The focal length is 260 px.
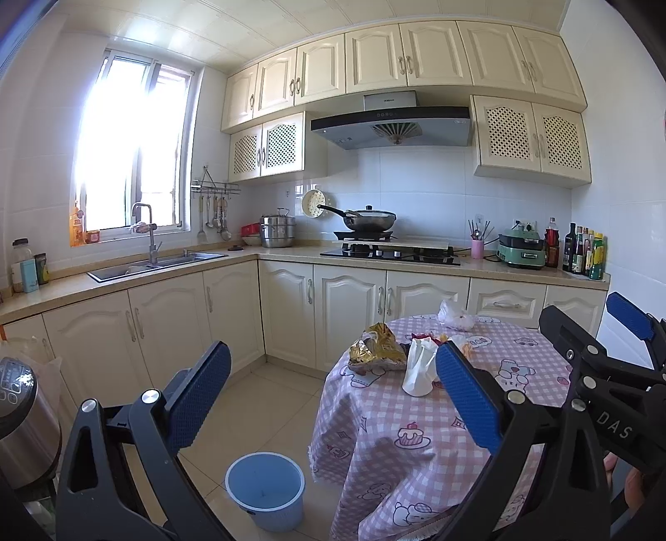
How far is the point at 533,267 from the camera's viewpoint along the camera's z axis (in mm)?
1014

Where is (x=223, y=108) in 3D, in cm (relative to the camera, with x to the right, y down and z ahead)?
(-91.6, -135.4, 169.9)

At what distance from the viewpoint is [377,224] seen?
1452 millimetres

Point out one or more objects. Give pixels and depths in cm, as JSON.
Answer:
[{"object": "round table", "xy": [416, 450], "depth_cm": 26.8}]

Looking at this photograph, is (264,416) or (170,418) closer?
(170,418)

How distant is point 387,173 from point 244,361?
5.204ft

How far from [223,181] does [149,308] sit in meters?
1.326

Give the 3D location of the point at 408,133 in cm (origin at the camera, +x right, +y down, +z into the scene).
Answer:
(45.4, -82.6, 135.0)

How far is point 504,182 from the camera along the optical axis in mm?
1336

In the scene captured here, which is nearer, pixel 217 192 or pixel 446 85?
pixel 446 85

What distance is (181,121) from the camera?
149.6cm

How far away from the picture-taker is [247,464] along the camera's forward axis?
638 mm

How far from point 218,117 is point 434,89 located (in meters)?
1.638

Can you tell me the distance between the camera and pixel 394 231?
1.726m

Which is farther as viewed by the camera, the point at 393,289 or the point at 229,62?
the point at 229,62

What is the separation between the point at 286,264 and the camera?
4.841 feet

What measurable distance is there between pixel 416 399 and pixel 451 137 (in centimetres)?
149.7

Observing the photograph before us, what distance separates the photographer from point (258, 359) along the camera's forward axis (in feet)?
5.381
